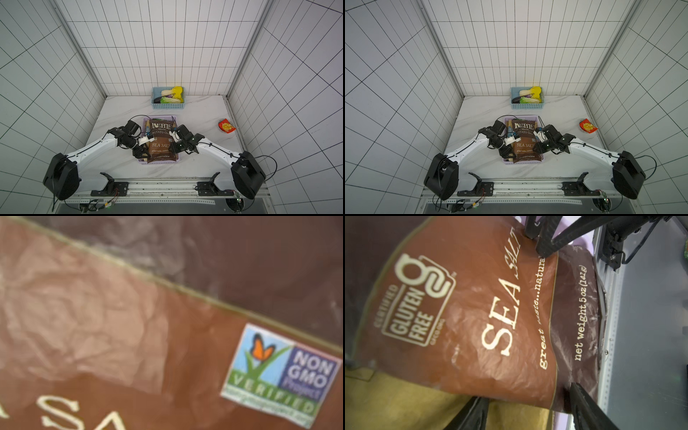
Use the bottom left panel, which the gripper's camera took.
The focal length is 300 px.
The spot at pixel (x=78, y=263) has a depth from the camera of 7.6 centimeters.
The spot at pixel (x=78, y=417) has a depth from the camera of 8.7 centimeters.
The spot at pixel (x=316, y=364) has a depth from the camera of 7.2 centimeters.
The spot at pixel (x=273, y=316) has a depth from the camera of 7.0 centimeters.
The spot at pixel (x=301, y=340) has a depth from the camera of 7.1 centimeters.
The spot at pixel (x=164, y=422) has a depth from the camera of 8.2 centimeters.
